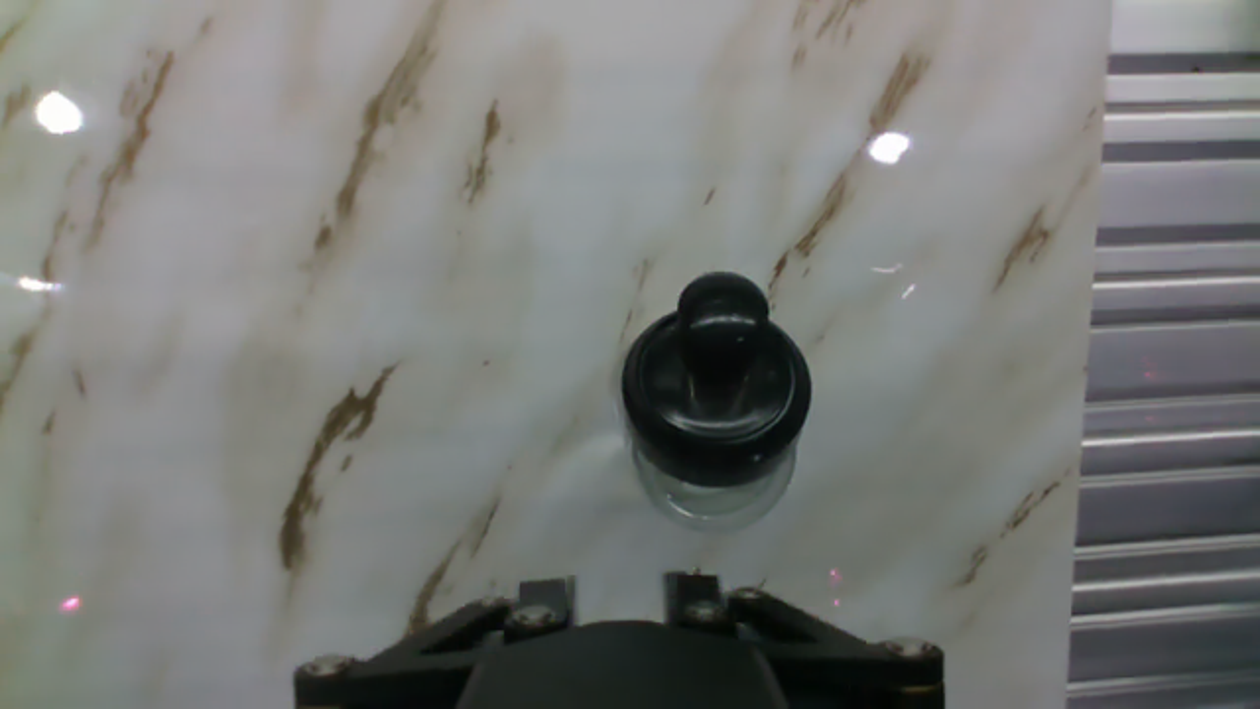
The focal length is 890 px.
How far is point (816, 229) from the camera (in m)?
0.411
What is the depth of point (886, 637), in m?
0.459
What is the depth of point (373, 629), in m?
0.433
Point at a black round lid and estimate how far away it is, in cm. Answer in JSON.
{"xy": [715, 375], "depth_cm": 28.2}
